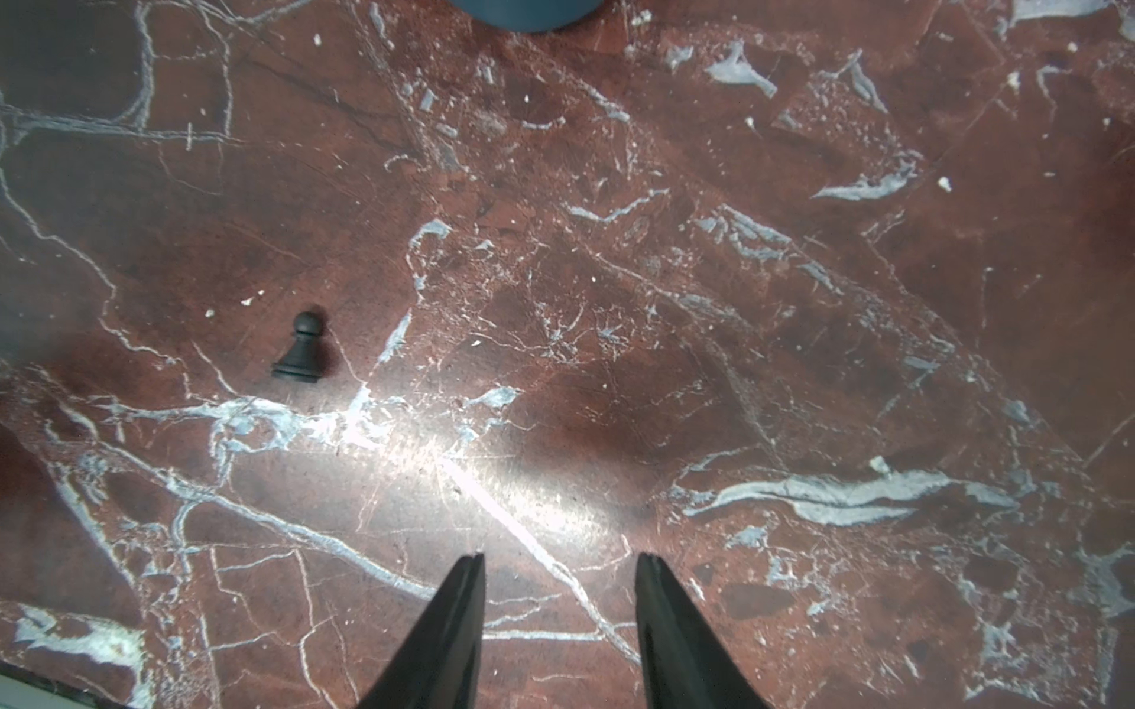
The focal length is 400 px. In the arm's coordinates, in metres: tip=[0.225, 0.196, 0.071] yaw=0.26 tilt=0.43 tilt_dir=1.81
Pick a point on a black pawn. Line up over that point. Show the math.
Black pawn: pixel (300, 347)
Where the gripper would land: (557, 480)
Offset right in the image: about -0.095 m
Offset up in the image: about 0.049 m
Image right, in the arm's axes = (cos(yaw), sin(yaw)) = (cos(0.26), sin(0.26)) = (0.966, 0.257)
Image up, in the arm's axes = (-sin(yaw), cos(yaw)) = (-0.257, 0.966)
Move = offset right * image right + offset up * image up = -0.095 * (0.966, 0.257) + 0.049 * (-0.257, 0.966) = (-0.104, 0.023) m
Target = tip + move = (0.225, 0.196) + (-0.104, 0.023) = (0.121, 0.219) m
Length of the move = sqrt((-0.104)^2 + 0.023^2) = 0.107 m
Already lined up (within 0.02 m)? 0.107 >= 0.02, so no
